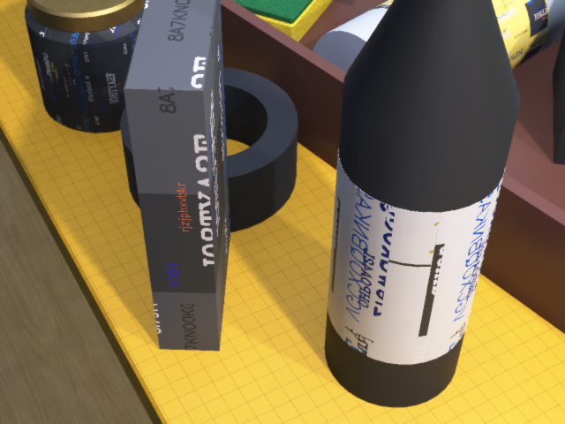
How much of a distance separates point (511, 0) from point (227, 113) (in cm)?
21.3

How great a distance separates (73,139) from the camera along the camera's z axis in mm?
658

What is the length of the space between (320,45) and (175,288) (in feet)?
0.730

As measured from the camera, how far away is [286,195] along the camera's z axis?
2.003 ft

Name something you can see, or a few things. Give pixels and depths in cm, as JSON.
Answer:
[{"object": "box", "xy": [182, 166], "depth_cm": 42.8}]

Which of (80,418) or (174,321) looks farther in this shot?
(80,418)

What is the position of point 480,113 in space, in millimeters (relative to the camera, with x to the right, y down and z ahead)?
(79, -39, 369)

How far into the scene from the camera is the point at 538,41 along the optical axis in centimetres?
67.3

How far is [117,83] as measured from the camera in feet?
2.068

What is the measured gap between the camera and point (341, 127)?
1.342ft

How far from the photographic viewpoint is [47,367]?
1.456 metres

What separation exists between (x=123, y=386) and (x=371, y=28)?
3.180 feet

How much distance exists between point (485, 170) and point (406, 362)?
0.422 feet

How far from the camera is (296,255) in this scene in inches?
22.87

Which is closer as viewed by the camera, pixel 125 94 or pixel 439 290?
pixel 125 94

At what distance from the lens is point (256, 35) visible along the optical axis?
2.076ft

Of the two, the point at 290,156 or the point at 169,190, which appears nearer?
the point at 169,190

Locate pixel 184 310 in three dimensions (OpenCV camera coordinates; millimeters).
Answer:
(-53, 53, 502)
